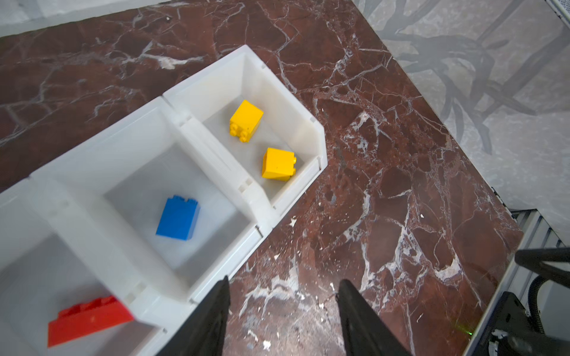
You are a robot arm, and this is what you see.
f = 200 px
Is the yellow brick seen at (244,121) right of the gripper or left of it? left
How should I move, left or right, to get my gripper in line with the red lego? left
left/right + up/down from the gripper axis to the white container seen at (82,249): left by 15.9 cm, down by 3.1 cm
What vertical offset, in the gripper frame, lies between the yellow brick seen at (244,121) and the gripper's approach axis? up by 2.8 cm
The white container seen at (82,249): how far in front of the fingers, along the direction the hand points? 5.9 cm
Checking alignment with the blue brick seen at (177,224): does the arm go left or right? left
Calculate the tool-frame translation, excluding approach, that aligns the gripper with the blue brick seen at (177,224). left by 11.5 cm, down by 5.4 cm
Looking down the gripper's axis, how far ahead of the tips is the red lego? 5.0 cm
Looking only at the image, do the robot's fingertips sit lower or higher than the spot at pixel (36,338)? higher
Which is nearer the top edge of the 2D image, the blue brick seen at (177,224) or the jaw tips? the blue brick seen at (177,224)
